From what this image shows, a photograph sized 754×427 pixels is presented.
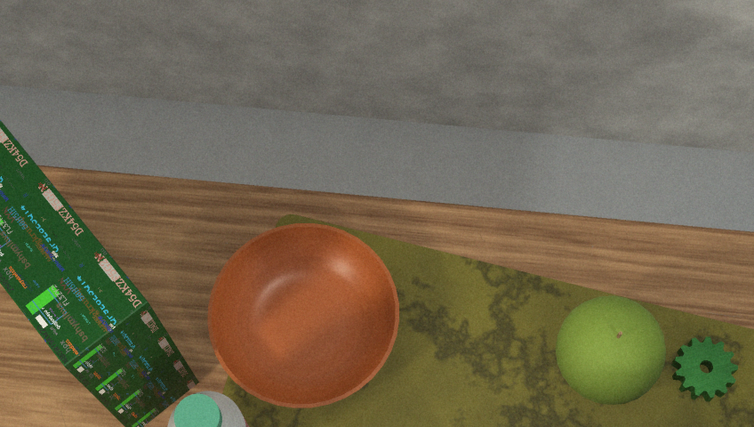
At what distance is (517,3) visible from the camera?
1405mm

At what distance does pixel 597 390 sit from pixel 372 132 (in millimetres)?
843

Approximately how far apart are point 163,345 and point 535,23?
72.5 cm

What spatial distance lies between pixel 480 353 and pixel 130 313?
1.026 ft

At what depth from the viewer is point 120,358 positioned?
83.0 cm

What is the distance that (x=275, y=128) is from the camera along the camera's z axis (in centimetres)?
172.3

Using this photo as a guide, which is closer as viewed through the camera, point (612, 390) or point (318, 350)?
point (612, 390)

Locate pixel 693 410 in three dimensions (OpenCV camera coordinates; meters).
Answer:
(0.239, 0.149, 0.972)

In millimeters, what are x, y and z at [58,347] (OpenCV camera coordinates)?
(-192, 81, 778)

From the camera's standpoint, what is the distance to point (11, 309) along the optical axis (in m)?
1.011

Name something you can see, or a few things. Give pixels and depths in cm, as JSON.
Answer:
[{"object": "gear", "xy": [714, 365], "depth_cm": 97.0}]

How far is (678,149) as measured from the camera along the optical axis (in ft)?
5.584

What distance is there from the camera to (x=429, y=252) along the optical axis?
102.1cm

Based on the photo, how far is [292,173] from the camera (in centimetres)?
169.9

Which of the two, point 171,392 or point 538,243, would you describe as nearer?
point 171,392

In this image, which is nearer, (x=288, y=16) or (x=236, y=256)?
(x=236, y=256)

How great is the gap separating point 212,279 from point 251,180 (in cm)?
68.8

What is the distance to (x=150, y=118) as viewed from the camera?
1.731m
